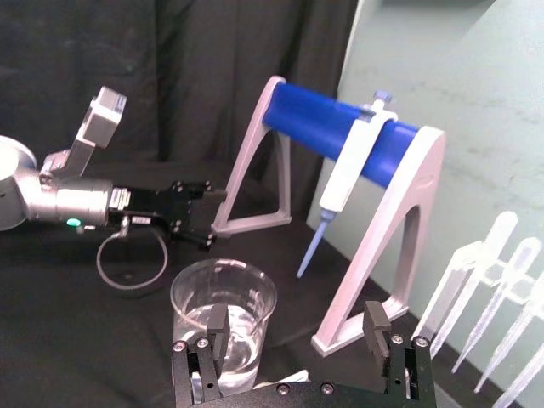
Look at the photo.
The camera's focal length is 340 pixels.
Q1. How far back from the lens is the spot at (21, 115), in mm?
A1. 678mm

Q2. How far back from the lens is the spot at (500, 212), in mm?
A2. 648mm

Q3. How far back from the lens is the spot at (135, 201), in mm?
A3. 413mm

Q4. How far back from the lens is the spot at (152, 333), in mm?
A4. 389mm

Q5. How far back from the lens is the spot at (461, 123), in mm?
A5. 690mm

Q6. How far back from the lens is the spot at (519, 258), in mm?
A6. 275mm

